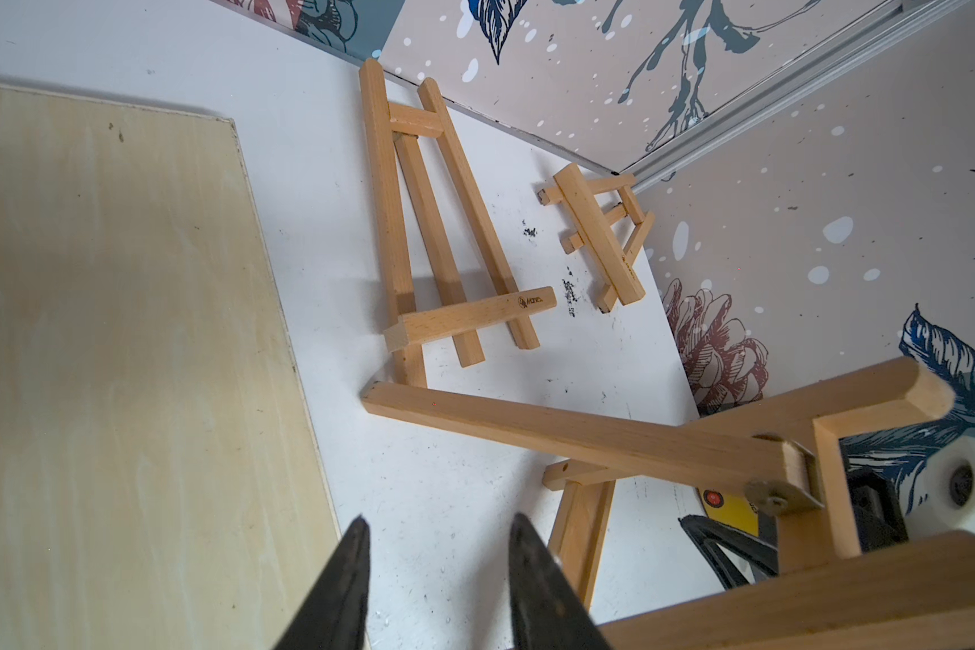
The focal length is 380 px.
How far should the hand move laterally to line up with the plywood board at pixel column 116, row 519, in centimeters?
left: 14.1

How far should the hand move laterally to line up with the pale wooden easel at pixel column 847, row 604, in centimeters?
right: 11.5

In the gripper's own coordinates, how far up or down is the pale wooden easel at pixel column 847, row 604 from its approach axis, in centimeters?
down: 2.9

Forward distance along the gripper's axis, fingertips to the plywood board, in centimeters? Number only.
5.0

